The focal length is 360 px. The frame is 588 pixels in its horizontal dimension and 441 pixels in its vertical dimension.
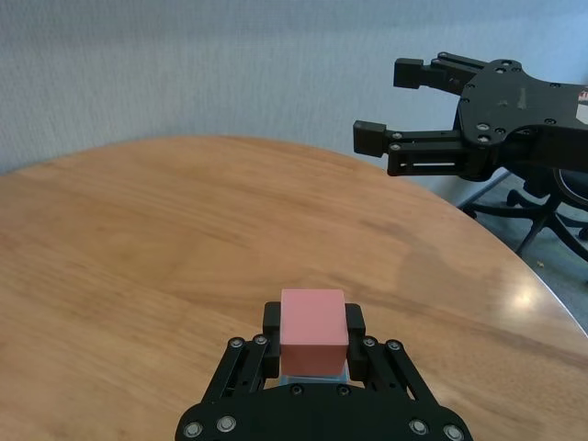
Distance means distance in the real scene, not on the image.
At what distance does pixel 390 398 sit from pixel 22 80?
44.9cm

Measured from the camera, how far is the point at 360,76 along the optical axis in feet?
2.417

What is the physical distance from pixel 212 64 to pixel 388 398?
19.79 inches

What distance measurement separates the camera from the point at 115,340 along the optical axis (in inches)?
9.75

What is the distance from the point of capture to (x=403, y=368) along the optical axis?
0.126 metres

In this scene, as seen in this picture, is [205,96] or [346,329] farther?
[205,96]

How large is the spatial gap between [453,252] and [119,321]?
1.003 ft

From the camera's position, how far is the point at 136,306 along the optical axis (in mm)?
272

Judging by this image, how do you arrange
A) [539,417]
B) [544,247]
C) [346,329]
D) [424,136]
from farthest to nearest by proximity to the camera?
[544,247] → [539,417] → [424,136] → [346,329]

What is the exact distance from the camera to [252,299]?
288mm

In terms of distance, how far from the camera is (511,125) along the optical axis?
0.591 ft

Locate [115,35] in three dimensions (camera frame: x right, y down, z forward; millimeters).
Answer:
(-197, -213, 402)

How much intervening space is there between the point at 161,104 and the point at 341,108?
395mm

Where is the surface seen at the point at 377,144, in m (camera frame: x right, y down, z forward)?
(0.050, -0.045, 0.204)

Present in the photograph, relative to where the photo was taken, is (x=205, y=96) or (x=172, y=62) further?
(x=205, y=96)

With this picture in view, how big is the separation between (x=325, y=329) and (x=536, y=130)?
0.146 meters

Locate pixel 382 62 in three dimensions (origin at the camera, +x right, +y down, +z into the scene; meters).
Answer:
(0.197, -0.341, 0.759)

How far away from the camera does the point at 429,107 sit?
3.311 ft

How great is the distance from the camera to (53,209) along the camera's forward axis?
1.148 ft

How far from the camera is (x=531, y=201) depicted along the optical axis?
182.4 centimetres

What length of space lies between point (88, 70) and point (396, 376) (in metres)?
0.444

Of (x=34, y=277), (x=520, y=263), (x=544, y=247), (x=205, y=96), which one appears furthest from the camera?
(x=544, y=247)

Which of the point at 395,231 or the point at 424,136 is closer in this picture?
the point at 424,136
